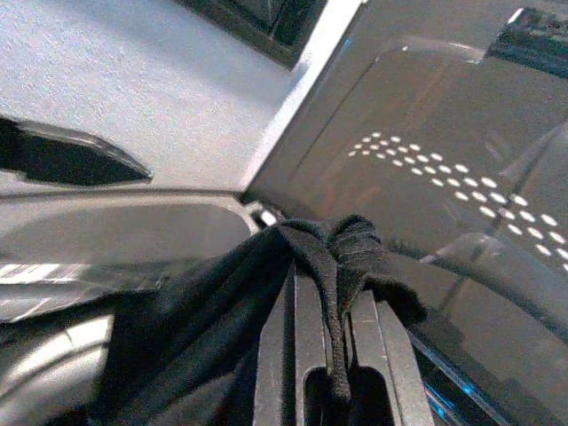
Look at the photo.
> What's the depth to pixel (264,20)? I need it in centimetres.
About 48.1 cm.
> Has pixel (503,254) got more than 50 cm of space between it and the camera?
No.
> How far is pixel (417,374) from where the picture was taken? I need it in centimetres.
About 6.7 cm.
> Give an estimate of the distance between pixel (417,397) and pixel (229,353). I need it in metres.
About 0.061 m.
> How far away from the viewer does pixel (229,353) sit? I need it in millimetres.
About 108 mm.
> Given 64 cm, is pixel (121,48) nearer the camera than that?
Yes.
